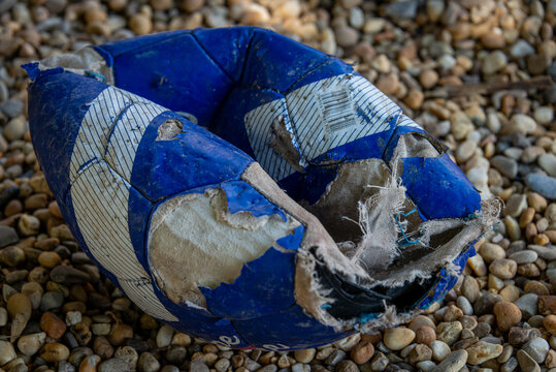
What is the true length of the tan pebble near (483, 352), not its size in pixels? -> 18 mm
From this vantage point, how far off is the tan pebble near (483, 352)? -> 451 mm
